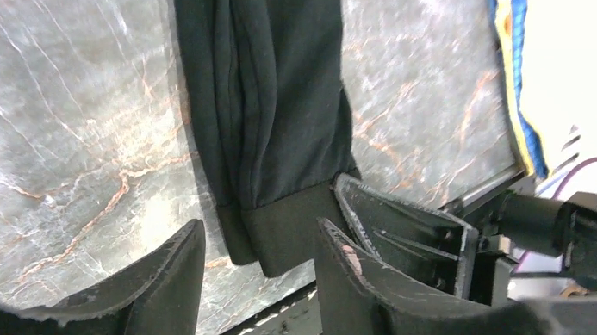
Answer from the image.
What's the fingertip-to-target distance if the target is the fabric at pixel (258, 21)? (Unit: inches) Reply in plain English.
4.3 inches, roughly.
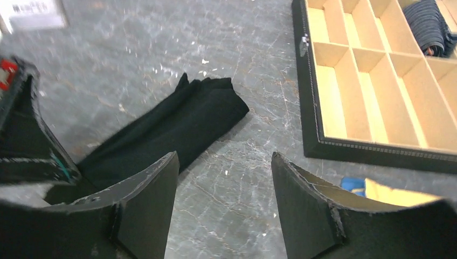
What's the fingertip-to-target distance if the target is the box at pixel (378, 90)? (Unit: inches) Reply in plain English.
12.3 inches, roughly.
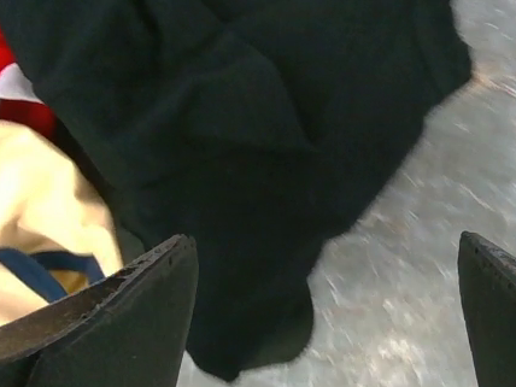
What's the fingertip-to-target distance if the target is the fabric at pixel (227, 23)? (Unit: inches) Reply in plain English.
4.1 inches, roughly.
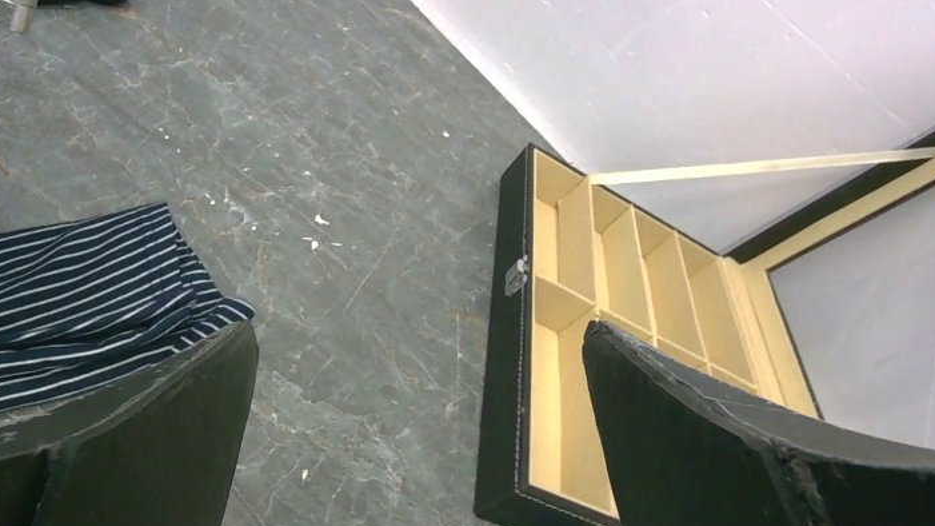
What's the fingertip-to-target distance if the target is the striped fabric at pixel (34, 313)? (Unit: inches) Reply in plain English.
8.8 inches, roughly.
